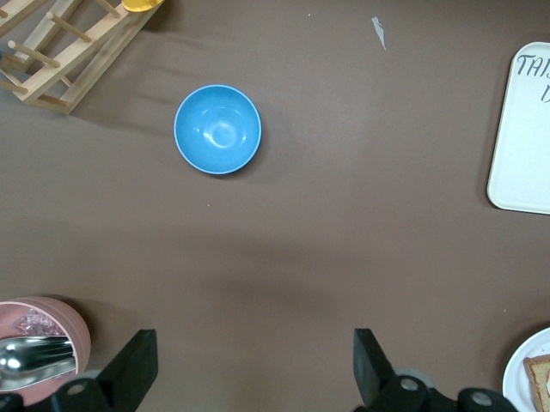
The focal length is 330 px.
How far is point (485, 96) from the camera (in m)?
0.54
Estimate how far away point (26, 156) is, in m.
0.58
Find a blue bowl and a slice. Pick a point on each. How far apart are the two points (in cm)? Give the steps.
Blue bowl: pixel (216, 124), depth ≈ 54.3 cm
Slice: pixel (537, 388), depth ≈ 55.9 cm
Difference in the image plane ≈ 69.5 cm
Depth difference = 55.9 − 54.3 = 1.6 cm
Straight-line distance = √(difference in the image plane² + depth difference²) = √(69.5² + 1.6²) = 69.5 cm
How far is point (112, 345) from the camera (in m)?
0.61
